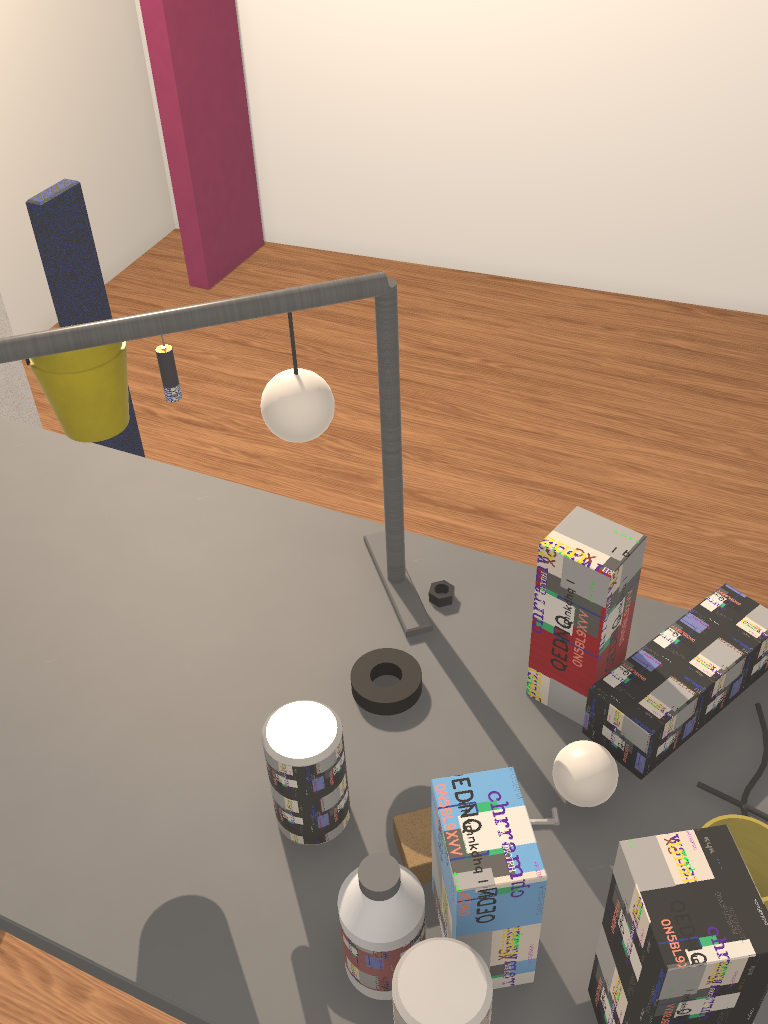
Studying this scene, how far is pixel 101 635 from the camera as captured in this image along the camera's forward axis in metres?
1.067

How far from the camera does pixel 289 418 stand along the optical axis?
89.4cm

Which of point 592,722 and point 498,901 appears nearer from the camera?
point 498,901

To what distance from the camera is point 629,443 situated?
9.077 ft

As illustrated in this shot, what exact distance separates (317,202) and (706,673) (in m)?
3.055

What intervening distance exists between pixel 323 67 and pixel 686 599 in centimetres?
215.1

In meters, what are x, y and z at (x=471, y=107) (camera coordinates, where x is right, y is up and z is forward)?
(0.281, 1.299, 3.213)

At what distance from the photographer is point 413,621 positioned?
105.0cm

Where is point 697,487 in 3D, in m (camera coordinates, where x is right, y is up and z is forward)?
(0.818, 0.064, 2.611)

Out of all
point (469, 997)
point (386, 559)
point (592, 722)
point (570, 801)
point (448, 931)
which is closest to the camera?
point (469, 997)

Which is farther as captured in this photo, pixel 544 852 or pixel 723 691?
pixel 723 691

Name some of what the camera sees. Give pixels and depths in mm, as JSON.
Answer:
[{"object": "box", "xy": [679, 680], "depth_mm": 909}]

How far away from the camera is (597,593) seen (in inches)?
33.19

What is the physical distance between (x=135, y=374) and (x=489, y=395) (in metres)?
1.105

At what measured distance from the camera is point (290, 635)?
105.7 centimetres

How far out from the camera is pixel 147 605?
43.27 inches

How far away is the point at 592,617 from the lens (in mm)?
863

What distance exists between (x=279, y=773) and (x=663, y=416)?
7.502ft
